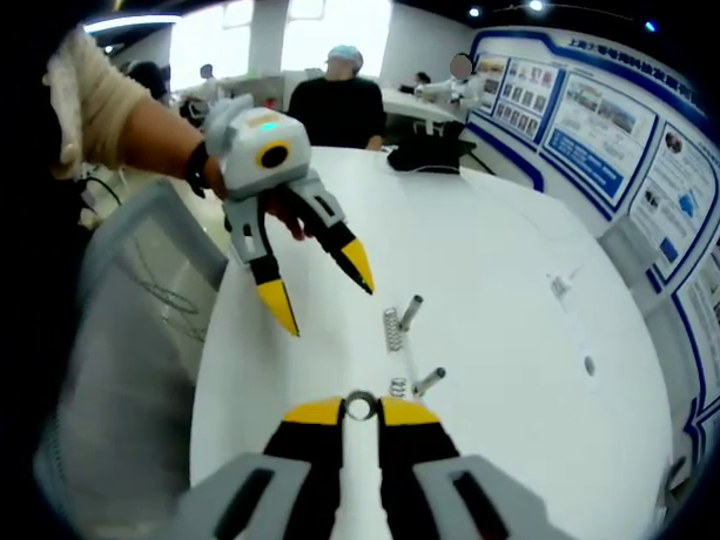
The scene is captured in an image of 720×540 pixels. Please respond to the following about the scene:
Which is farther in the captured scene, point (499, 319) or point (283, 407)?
point (499, 319)

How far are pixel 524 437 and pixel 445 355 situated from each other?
0.520 ft

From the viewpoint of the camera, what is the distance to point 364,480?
0.552 ft

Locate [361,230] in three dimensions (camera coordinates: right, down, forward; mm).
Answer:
(2, -66, 410)

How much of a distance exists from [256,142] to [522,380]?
0.389 meters

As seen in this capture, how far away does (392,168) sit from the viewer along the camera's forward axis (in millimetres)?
611

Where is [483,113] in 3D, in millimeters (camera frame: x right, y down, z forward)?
(1893, -2466, 2922)

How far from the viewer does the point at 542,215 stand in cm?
62.5

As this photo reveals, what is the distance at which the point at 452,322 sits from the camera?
30.8cm

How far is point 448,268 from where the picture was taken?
37.7 cm

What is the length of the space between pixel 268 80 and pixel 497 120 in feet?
11.800

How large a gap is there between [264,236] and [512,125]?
3519mm

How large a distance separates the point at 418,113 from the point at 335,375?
2.090 meters

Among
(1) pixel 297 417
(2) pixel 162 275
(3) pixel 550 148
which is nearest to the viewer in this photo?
(1) pixel 297 417

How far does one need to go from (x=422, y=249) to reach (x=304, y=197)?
0.800 ft

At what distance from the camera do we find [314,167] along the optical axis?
560mm

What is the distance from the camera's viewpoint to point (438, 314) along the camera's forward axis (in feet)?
1.028

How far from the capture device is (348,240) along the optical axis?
214 mm

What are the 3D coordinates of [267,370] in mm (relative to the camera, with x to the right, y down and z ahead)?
(-99, 105, 233)

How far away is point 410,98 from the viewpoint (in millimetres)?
2176

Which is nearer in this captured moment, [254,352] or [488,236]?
[254,352]

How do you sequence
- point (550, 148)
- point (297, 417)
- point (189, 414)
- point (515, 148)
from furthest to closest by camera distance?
point (515, 148), point (550, 148), point (189, 414), point (297, 417)
